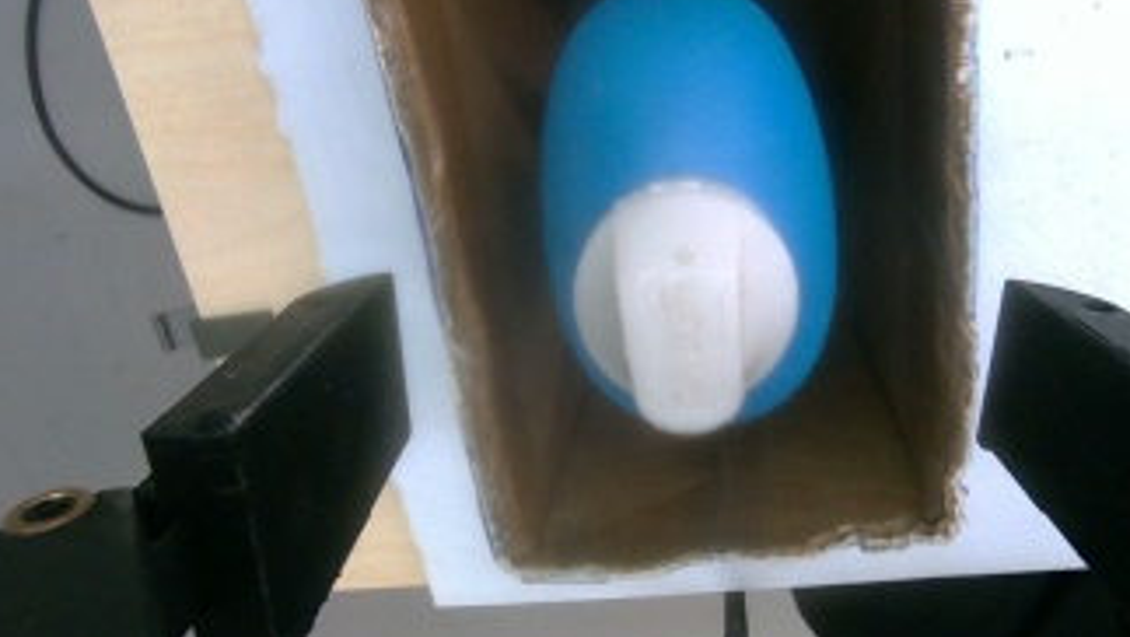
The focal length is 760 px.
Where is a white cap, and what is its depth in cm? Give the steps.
Pixel: (687, 281)
Endpoints: (606, 220), (762, 376)
Size in pixels = √((762 − 606)² + (376 − 220)²) = 221 px
True size ≈ 3.1 cm
Distance from the camera = focal length × true size / size in pixels = 760 × 3.1 / 221 = 10.7 cm
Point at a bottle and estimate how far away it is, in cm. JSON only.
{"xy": [687, 204], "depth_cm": 10.6}
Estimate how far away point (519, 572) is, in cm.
16.3
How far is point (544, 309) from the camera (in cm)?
20.1
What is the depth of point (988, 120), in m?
0.28
